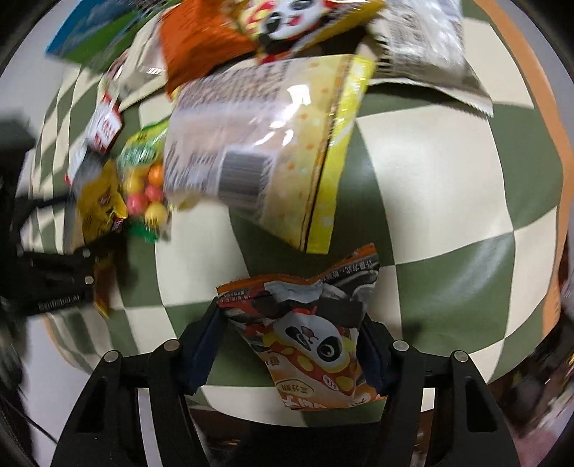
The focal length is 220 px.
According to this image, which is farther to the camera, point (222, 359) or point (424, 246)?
point (222, 359)

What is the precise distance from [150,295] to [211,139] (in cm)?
11.8

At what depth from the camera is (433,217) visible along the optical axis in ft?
0.303

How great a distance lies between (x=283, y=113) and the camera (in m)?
0.079

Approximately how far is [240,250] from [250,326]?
0.041 m

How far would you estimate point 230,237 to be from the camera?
0.118 meters

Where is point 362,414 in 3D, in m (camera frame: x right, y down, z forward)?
(0.054, 0.121, 0.116)

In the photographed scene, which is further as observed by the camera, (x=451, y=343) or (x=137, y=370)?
(x=451, y=343)

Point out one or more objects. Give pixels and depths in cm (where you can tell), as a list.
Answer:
- orange bag (201, 39)
- small orange panda snack packet (308, 345): 8.8 cm
- large pale yellow bag (265, 143)
- blue-green box (93, 32)
- panda bag (287, 21)
- yellow packet (100, 200)

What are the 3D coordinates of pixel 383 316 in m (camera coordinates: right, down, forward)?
(0.052, 0.039, 0.106)

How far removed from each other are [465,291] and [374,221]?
6.9 centimetres

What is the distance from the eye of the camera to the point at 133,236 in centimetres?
13.5

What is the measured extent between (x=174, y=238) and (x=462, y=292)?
0.174 m

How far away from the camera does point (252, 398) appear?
0.442 feet

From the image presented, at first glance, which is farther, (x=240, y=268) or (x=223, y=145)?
(x=240, y=268)

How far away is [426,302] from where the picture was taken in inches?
3.92

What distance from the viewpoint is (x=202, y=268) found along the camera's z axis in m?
0.124

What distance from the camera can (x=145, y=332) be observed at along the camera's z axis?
144mm
